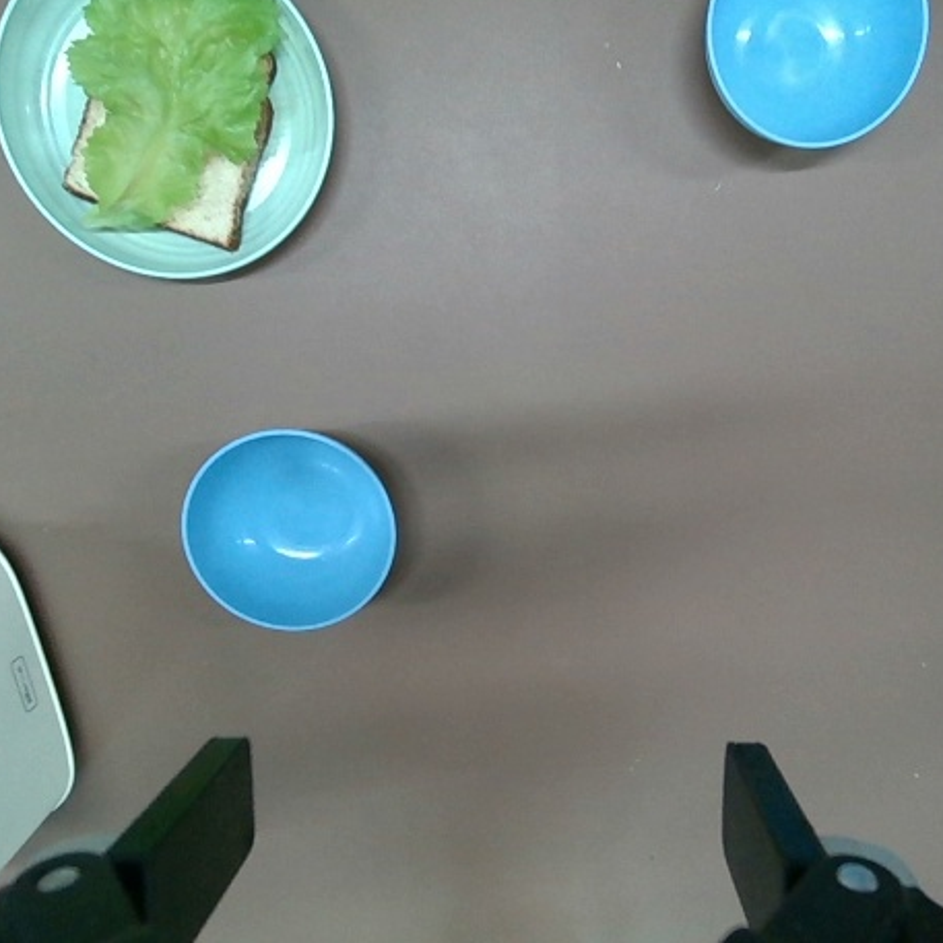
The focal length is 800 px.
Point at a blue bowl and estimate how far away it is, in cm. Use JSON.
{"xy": [814, 34], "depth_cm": 50.4}
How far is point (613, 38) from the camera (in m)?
0.50
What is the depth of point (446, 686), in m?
0.59
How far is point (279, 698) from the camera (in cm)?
58.8
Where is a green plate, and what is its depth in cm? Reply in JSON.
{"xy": [38, 102], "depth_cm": 48.1}
